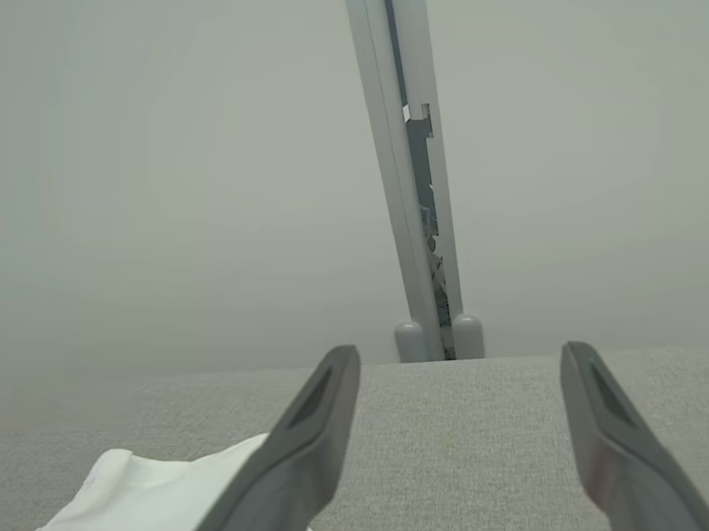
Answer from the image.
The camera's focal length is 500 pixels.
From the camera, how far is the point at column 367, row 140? 0.574 m
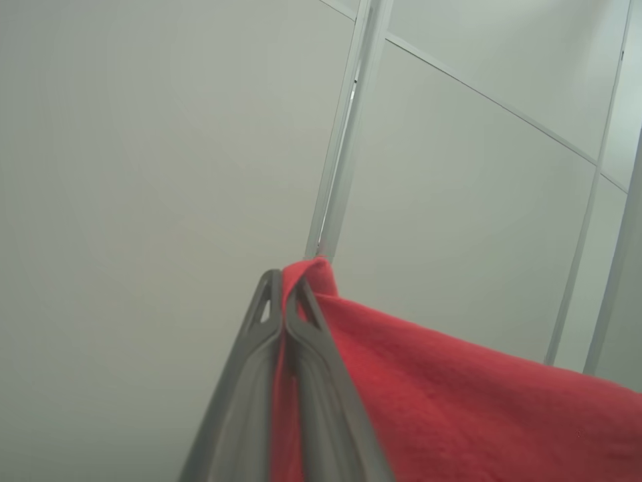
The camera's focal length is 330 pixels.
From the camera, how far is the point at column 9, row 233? 0.441 m
